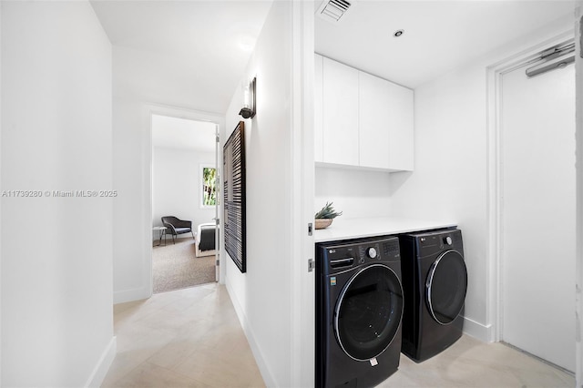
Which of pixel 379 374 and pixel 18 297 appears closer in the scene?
pixel 18 297

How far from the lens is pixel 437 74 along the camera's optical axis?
208cm

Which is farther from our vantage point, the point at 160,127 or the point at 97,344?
the point at 160,127

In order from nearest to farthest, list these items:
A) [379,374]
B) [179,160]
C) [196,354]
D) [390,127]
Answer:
[379,374] → [196,354] → [390,127] → [179,160]

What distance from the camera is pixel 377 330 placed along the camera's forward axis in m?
1.36

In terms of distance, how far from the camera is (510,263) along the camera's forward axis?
5.82ft

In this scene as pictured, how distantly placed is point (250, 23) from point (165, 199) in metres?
6.01

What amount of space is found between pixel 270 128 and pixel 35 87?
1.02m

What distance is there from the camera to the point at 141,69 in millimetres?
2035

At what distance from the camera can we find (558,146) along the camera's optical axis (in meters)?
1.53

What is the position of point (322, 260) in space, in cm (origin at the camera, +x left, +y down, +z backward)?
(-16, 35, -120)

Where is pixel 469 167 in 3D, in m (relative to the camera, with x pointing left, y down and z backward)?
(-1.48, -0.22, -1.90)

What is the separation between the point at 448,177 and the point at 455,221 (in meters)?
0.40

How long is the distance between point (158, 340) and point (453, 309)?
2.34 metres

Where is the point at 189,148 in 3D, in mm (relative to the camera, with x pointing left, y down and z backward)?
(2759, -1249, -6203)

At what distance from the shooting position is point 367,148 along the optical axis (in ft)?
6.63

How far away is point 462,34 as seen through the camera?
1.59 metres

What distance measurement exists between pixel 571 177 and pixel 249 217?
2.22 metres

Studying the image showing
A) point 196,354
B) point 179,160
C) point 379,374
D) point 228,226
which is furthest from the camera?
point 179,160

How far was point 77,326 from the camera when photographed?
119 centimetres

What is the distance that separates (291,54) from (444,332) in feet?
6.97

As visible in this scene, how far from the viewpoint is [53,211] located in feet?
3.35

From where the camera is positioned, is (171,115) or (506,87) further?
(171,115)
